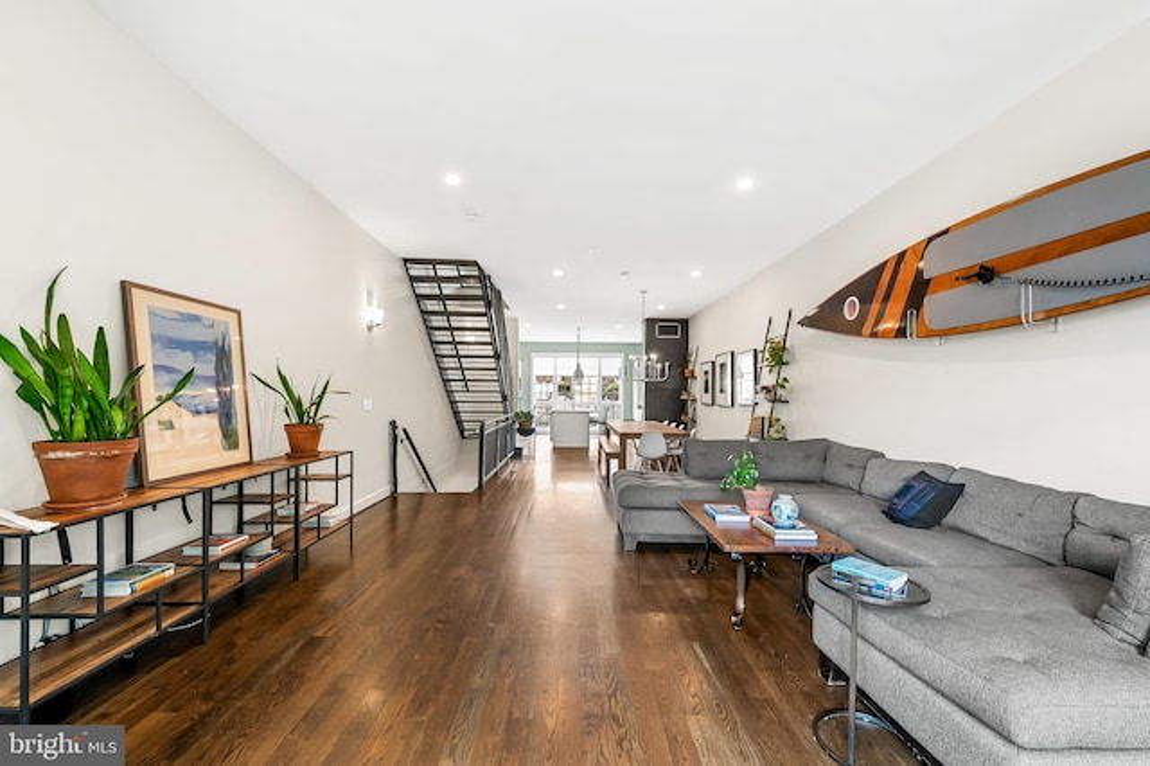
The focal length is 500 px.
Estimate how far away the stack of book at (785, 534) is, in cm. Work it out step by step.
Edge pixels: (753, 525), (817, 536)
Physical size ≈ 36.7 cm
Size in pixels = sqrt((817 - 753)^2 + (536 - 525)^2) = 65 px
Depth = focal length * physical size / size in pixels = 500 * 36.7 / 65 = 282.3 cm
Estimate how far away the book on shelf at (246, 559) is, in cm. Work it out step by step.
Edge pixels: (218, 567), (281, 555)
Physical size ≈ 39.2 cm
Size in pixels = sqrt((281 - 218)^2 + (567 - 555)^2) = 64 px
Depth = focal length * physical size / size in pixels = 500 * 39.2 / 64 = 306.2 cm
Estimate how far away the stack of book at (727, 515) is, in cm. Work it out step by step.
Edge pixels: (704, 513), (750, 516)
Physical size ≈ 29.4 cm
Size in pixels = sqrt((750 - 704)^2 + (516 - 513)^2) = 46 px
Depth = focal length * physical size / size in pixels = 500 * 29.4 / 46 = 319.6 cm
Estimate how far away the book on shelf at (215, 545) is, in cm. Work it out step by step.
Edge pixels: (182, 551), (248, 537)
Physical size ≈ 37.8 cm
Size in pixels = sqrt((248 - 182)^2 + (551 - 537)^2) = 67 px
Depth = focal length * physical size / size in pixels = 500 * 37.8 / 67 = 282.1 cm
